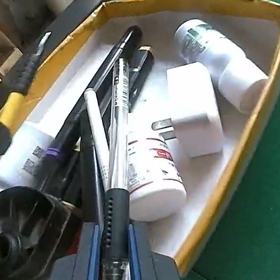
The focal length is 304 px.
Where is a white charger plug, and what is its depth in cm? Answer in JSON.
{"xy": [194, 111], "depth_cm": 15.5}
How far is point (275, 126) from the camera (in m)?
0.173
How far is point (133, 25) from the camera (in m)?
0.259
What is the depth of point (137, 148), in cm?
16.6
